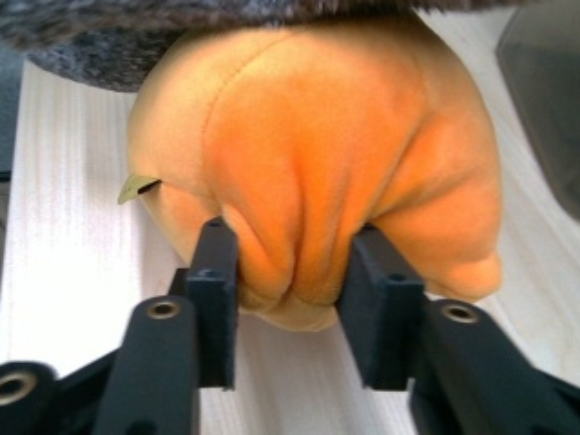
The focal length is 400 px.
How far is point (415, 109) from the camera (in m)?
0.078
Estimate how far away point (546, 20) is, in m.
0.265
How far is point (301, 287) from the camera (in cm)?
9.1
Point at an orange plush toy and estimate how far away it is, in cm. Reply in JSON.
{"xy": [318, 154], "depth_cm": 7.7}
